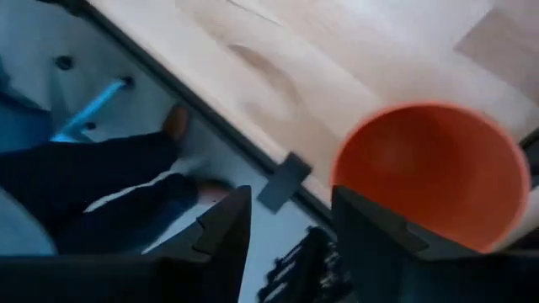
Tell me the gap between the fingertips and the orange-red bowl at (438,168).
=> ~5.8 in
